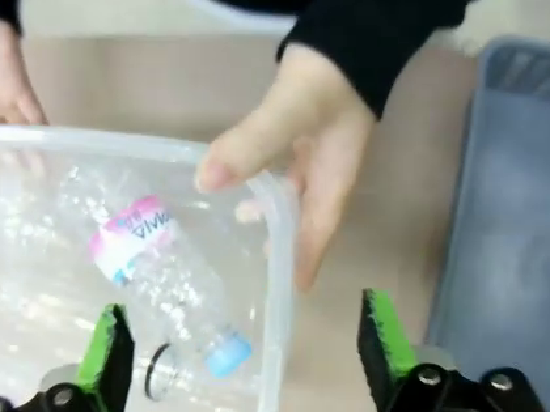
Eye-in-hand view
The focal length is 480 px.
depth from camera for the point at 427,98
(in cm)
Its depth is about 39.5 cm.

How far off is the point at 63,15 from whoever took this picture, in cm?
Its depth is about 150.4 cm.

Give the depth of the point at 527,83 relative to the camera. (in cm)
Roughly 32.9 cm.

Please compute the straight-line distance between the point at 84,402 and the point at 532,300. (in cm)
~39.1 cm

What's the camera depth reading for the point at 84,402, in cm?
The camera is 9.2 cm from the point at 84,402.

Can you measure the point at 427,98 to the point at 63,15, in cm?
Approximately 154.4 cm.

Range to the point at 293,88, in cm?
19.1 cm from the camera.

